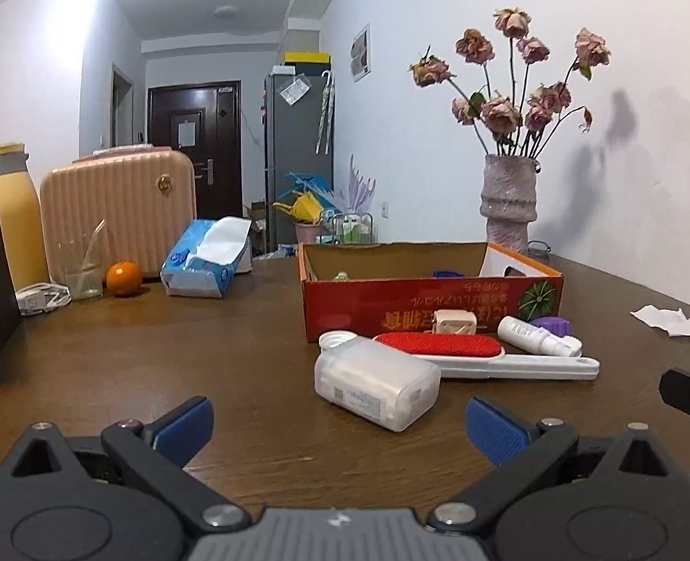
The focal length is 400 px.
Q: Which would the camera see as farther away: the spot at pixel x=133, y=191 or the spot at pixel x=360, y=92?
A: The spot at pixel x=360, y=92
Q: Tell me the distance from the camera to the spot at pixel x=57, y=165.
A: 220.2cm
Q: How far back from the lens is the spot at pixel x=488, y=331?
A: 46.1cm
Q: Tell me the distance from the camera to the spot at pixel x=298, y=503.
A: 20.8cm
